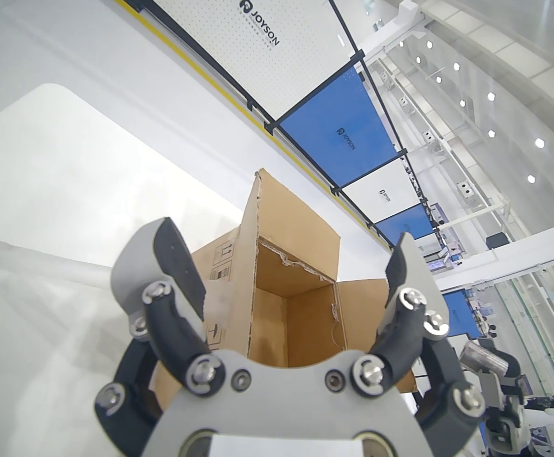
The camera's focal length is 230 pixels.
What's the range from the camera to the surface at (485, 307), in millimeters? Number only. 6212
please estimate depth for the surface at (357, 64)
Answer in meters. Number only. 1.909
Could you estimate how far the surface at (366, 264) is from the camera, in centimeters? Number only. 326.5
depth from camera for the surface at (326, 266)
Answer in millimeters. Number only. 514
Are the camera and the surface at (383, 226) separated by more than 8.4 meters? no
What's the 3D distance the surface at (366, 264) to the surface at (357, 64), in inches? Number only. 99.1
